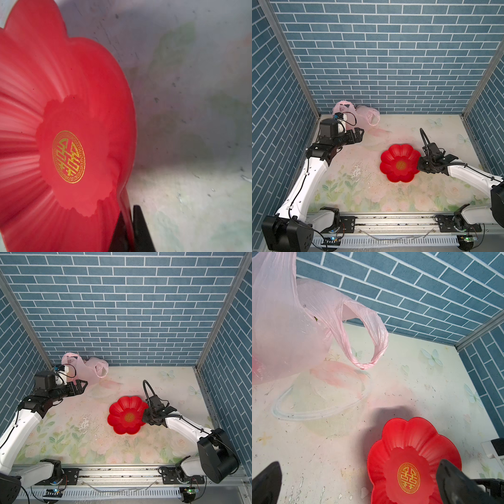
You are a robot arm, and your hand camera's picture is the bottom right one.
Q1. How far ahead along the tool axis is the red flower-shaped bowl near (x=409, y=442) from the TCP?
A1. approx. 230 mm

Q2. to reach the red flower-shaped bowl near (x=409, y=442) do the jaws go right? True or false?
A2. true

